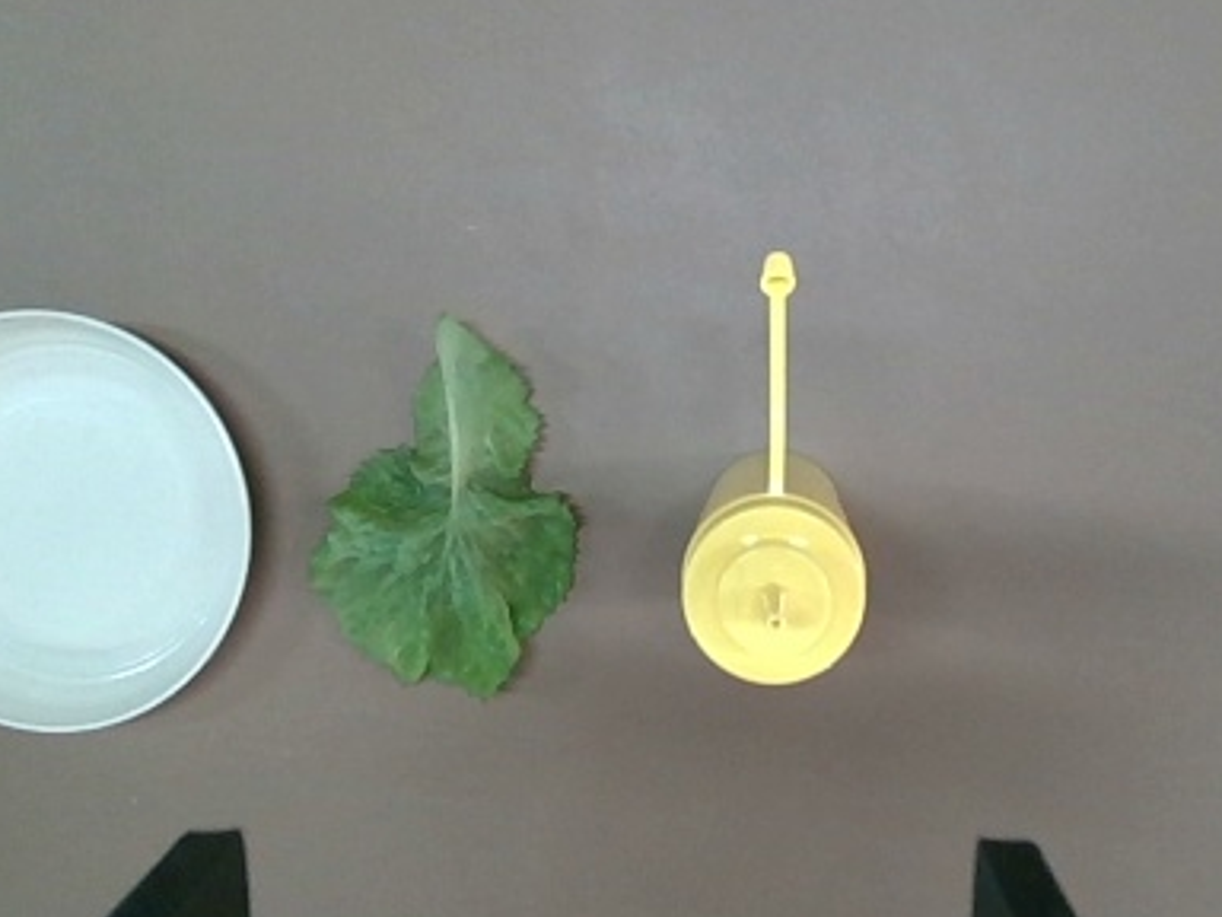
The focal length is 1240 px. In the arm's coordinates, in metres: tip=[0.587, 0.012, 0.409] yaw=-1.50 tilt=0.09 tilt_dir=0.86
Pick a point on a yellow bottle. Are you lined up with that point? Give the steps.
Yellow bottle: pixel (771, 561)
Going straight down, the gripper lands at: (712, 560)
Gap right in the picture ≈ 0.019 m
Gap up in the picture ≈ 0.001 m
Picture right, in the arm's axes = (cos(yaw), sin(yaw)) = (cos(-1.50), sin(-1.50)) = (0.071, -0.997)
Picture up, in the arm's axes = (-sin(yaw), cos(yaw)) = (0.997, 0.071)
Move = gap right × picture right + gap up × picture up = 0.019 × (0.071, -0.997) + 0.001 × (0.997, 0.071) = (0.002, -0.019) m
Target = tip + move = (0.587, 0.012) + (0.002, -0.019) = (0.589, -0.007) m
Distance to move = √(0.002² + (-0.019)²) = 0.019 m
Lined up (within 0.02 m)? 0.019 < 0.02, so yes
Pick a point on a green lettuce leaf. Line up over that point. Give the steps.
Green lettuce leaf: pixel (447, 558)
Going straight down, the gripper lands at: (712, 560)
Gap right in the picture ≈ -0.130 m
Gap up in the picture ≈ -0.023 m
Picture right, in the arm's axes = (cos(yaw), sin(yaw)) = (cos(-1.50), sin(-1.50)) = (0.071, -0.997)
Picture up, in the arm's axes = (-sin(yaw), cos(yaw)) = (0.997, 0.071)
Move = gap right × picture right + gap up × picture up = -0.130 × (0.071, -0.997) + (-0.023) × (0.997, 0.071) = (-0.032, 0.128) m
Target = tip + move = (0.587, 0.012) + (-0.032, 0.128) = (0.555, 0.140) m
Distance to move = √((-0.032)² + 0.128²) = 0.132 m
Lined up before moving (within 0.02 m)? 0.132 ≥ 0.02, so no
